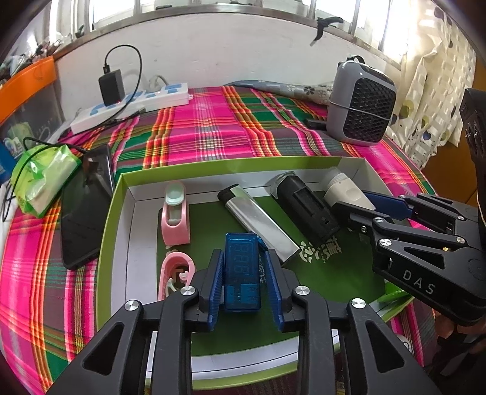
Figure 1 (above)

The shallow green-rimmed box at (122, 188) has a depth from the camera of 0.126 m.
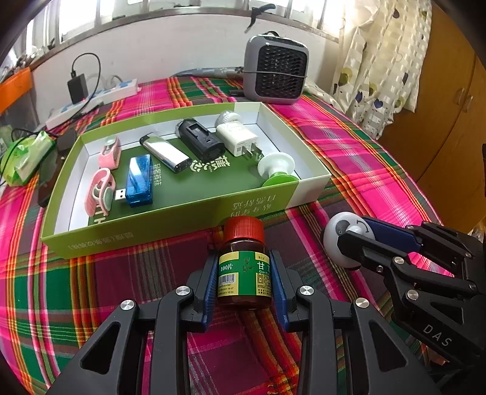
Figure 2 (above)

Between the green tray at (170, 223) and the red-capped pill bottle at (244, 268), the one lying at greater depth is the green tray.
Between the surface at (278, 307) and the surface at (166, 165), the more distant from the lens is the surface at (166, 165).
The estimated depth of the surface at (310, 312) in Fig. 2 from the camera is 0.063 m.
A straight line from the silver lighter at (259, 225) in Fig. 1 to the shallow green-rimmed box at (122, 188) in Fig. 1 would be 0.111 m long.
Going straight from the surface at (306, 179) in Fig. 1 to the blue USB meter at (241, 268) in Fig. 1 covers 0.111 m.
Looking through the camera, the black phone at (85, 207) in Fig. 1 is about 0.135 m away.
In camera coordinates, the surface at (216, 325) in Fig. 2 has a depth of 0.099 m.
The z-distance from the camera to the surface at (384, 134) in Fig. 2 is 0.701 m.
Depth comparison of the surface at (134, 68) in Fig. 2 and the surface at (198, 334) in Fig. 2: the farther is the surface at (134, 68) in Fig. 2.
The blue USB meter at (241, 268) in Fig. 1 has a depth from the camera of 0.108 m.
